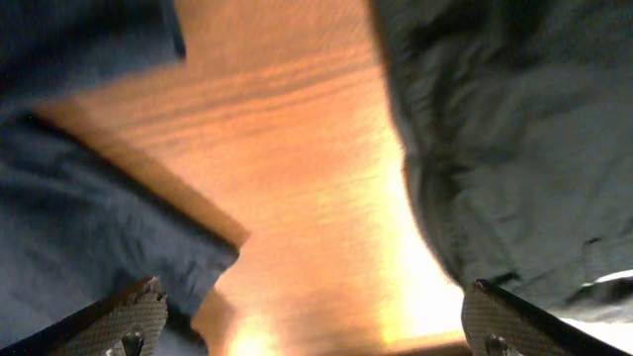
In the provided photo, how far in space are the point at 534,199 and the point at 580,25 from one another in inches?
4.10

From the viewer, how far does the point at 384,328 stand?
339 mm

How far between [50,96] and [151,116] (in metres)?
0.072

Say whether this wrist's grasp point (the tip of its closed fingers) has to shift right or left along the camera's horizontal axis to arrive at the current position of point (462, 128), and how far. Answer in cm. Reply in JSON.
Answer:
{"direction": "right", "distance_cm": 9.0}

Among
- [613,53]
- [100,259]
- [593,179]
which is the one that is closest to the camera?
[613,53]

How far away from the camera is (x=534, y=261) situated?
0.249 metres

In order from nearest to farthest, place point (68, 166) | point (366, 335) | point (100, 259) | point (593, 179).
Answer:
point (593, 179) < point (68, 166) < point (100, 259) < point (366, 335)

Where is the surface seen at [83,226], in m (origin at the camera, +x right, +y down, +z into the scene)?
(-0.203, 0.044, 0.281)

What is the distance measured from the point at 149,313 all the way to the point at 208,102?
0.568 feet

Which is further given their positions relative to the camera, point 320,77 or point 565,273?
point 565,273

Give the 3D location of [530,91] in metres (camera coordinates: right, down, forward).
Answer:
(0.120, -0.047, 0.176)

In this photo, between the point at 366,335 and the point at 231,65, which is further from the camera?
the point at 366,335

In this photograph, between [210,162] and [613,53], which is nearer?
[613,53]

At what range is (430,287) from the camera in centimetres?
30.9

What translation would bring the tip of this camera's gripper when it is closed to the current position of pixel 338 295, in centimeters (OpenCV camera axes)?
(2.5, 8.2, 22.2)

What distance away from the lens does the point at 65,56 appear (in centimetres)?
21.5

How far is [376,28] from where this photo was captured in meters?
0.206

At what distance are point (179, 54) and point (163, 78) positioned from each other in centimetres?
2.2

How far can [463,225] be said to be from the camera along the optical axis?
229mm

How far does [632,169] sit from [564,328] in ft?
0.764

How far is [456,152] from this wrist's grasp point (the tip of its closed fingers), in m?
0.151

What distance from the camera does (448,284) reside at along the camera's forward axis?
1.006 ft

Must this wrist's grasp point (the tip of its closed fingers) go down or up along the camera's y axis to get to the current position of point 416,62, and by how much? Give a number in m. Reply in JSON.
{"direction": "up", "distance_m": 0.104}

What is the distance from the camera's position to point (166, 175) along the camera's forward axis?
25.9 cm

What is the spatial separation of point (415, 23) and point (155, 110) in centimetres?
18.7

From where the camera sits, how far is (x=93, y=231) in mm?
283

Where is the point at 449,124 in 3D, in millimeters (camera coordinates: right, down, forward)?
(84, -33, 198)
